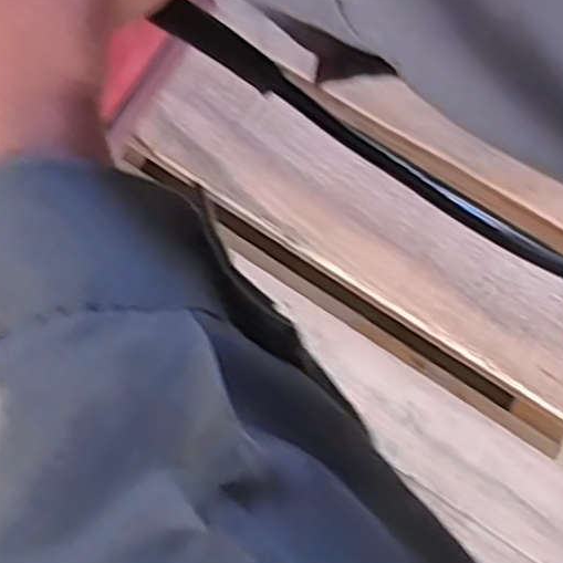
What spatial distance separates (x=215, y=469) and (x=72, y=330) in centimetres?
5.2

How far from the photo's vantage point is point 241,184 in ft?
1.317

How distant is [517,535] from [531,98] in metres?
0.209

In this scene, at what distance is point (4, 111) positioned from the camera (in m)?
0.241

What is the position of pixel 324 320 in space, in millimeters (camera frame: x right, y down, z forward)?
(20, 17, 383)

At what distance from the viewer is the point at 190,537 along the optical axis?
181mm

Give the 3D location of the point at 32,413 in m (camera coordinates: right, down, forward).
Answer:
(-0.057, 0.030, 0.201)

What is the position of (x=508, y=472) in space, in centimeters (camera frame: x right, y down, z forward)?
(9.8, 8.2, 36.3)

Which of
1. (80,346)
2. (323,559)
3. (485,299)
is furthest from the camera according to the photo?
(485,299)

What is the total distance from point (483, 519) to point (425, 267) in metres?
0.111

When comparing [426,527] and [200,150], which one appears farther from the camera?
[200,150]

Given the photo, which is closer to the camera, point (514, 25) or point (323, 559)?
point (323, 559)

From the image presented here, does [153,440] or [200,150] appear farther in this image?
[200,150]

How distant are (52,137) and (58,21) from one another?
0.110 feet

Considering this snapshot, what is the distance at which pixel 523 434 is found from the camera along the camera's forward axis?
36.5 cm

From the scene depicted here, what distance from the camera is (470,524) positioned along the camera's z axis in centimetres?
35.9

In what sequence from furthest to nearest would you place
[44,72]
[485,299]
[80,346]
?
[485,299]
[44,72]
[80,346]

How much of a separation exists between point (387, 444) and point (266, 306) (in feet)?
0.509

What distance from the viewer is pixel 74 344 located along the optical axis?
0.682 feet

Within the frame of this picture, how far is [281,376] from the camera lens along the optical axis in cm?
22.5

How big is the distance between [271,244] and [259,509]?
218 mm

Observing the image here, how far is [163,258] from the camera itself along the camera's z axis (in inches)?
9.18

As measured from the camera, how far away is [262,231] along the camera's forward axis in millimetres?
397
